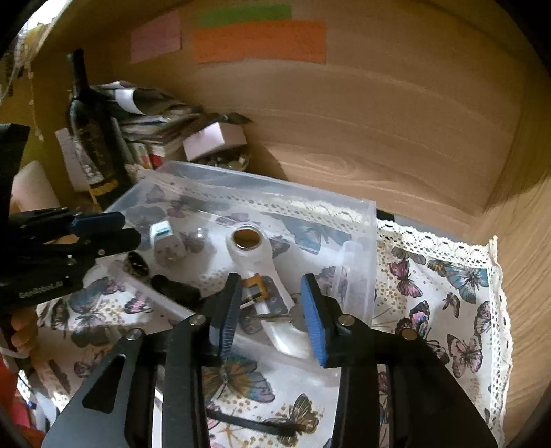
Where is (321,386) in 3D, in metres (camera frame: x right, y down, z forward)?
(0.042, 0.129, 0.135)

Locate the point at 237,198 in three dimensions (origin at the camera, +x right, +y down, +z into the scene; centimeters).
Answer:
(-4.6, -4.2, 29.5)

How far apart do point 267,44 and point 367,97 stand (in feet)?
0.510

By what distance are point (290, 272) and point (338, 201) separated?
0.089 m

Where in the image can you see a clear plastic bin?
[269, 183]

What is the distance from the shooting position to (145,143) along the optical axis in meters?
0.261

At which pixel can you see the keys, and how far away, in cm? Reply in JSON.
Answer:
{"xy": [296, 315], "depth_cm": 16.6}

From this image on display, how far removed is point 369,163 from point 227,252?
0.772 feet

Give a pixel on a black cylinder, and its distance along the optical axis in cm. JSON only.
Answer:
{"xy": [176, 288], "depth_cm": 18.1}

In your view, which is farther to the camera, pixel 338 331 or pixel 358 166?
pixel 358 166

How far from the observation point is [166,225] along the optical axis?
8.33 inches

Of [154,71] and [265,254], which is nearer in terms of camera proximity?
[265,254]

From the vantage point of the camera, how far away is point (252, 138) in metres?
0.325

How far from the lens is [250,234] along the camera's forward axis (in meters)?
0.207

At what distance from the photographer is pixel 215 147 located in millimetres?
272

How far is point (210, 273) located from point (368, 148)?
0.870 ft

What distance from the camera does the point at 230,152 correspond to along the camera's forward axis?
30.4 centimetres

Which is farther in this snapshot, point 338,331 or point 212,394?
point 212,394

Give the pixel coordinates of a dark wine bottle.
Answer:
(90, 128)

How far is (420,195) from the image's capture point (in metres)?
0.273

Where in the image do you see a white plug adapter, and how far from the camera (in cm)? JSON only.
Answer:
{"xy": [165, 241], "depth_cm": 20.1}

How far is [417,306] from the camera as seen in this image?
18.0 centimetres

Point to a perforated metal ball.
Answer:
(138, 264)
